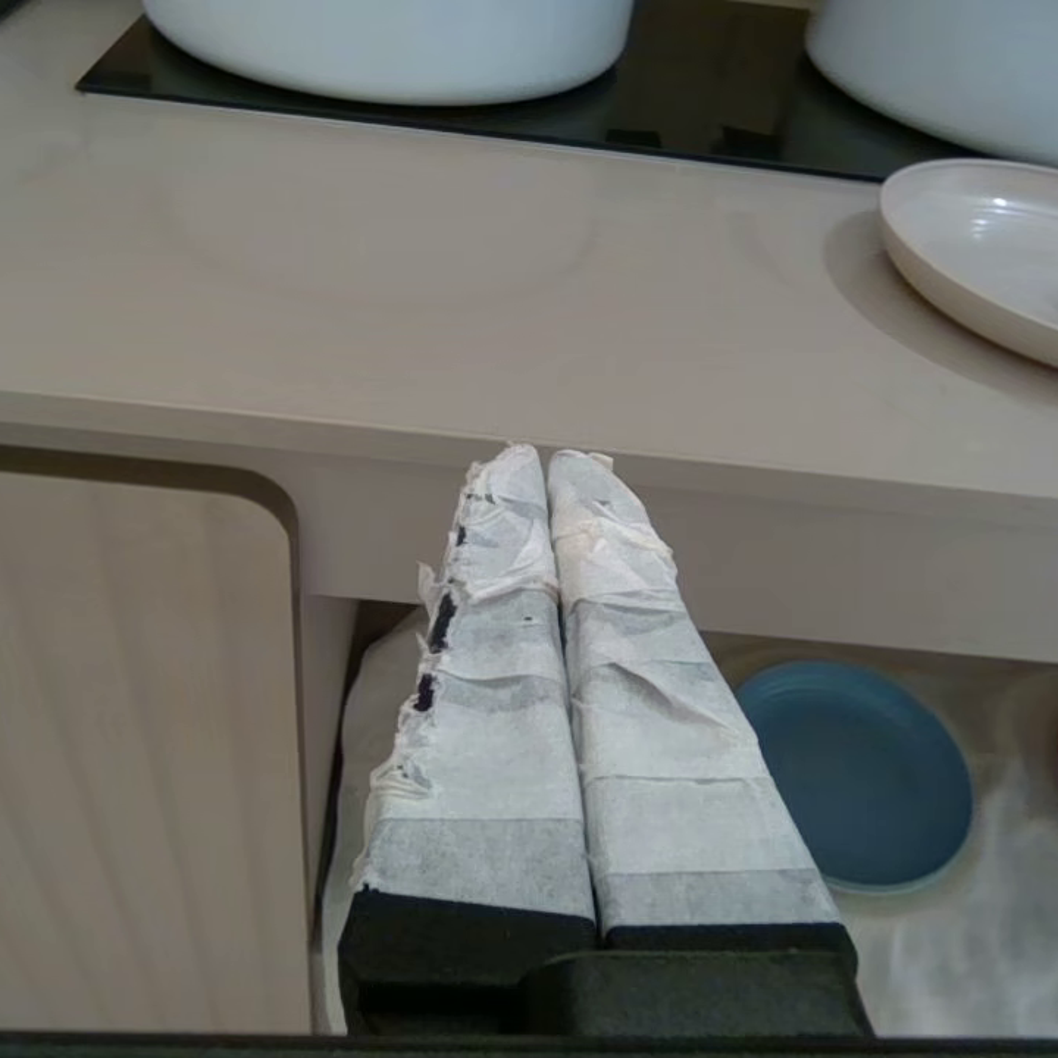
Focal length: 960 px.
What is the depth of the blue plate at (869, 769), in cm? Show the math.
Actual size ≈ 18.4 cm
Opposite edges: (815, 661), (924, 879)
Apparent size = sqrt((924 - 815)^2 + (879 - 661)^2) = 244 px
Depth = focal length * actual size / apparent size = 960 * 18.4 / 244 = 72.4 cm
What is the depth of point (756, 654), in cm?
82.3
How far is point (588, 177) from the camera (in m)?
0.51
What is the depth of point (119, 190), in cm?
45.1
